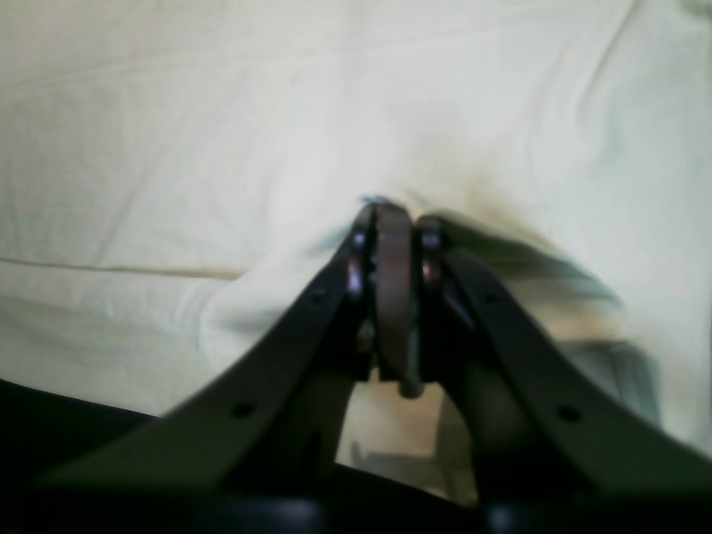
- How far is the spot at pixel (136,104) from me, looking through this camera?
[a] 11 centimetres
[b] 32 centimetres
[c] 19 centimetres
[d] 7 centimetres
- [b] 32 centimetres
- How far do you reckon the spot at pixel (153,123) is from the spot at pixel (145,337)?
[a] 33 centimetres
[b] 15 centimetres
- [b] 15 centimetres
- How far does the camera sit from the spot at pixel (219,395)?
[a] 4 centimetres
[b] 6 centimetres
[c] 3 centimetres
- [b] 6 centimetres
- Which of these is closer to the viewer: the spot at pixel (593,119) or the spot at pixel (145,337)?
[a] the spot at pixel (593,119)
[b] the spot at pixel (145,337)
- [a] the spot at pixel (593,119)
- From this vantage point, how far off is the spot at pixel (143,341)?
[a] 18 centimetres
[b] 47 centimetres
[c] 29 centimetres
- [c] 29 centimetres
